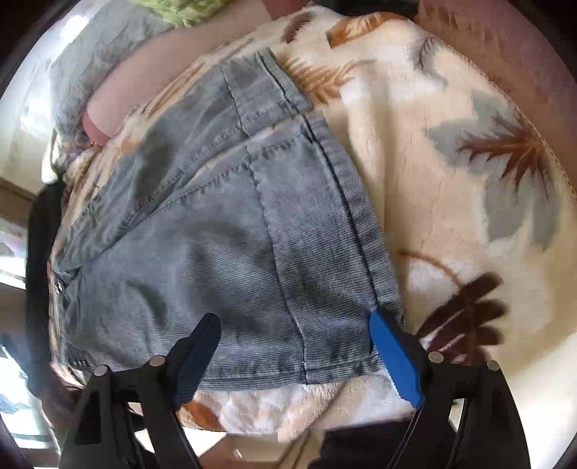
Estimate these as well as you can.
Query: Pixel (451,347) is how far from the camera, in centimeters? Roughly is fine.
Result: 8 cm.
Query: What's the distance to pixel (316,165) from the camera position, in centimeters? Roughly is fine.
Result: 12 cm.
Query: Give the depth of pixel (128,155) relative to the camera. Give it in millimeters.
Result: 277 mm.
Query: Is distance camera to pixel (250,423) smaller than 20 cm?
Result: Yes.
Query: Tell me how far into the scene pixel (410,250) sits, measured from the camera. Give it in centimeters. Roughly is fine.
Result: 10 cm.
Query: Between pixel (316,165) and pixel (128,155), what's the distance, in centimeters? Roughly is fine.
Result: 36 cm.
